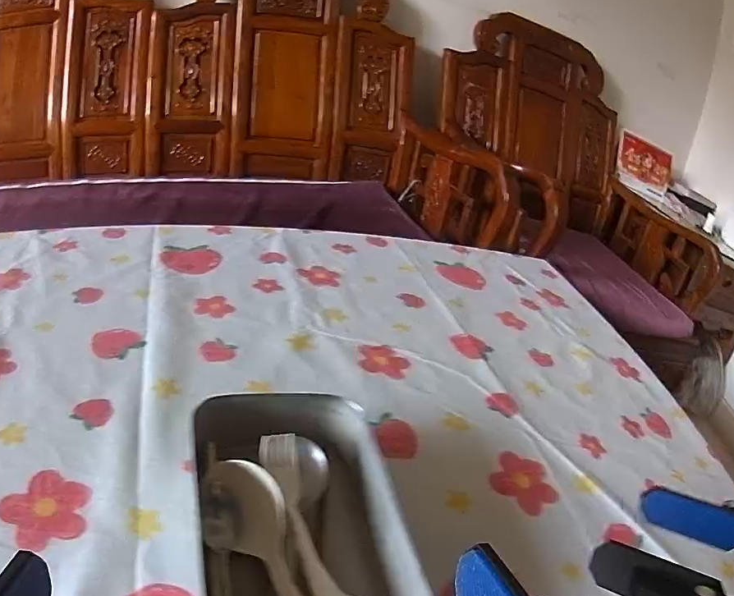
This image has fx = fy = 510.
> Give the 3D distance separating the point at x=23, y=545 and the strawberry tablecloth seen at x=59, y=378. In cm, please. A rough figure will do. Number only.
17
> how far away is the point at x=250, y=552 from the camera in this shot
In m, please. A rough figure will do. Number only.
0.27
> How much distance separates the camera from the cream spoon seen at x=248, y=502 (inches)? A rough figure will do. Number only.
11
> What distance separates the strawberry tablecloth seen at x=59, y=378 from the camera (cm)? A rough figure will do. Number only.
38
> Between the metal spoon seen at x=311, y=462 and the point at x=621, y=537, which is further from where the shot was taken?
point at x=621, y=537
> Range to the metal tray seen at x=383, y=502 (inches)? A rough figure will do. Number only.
12
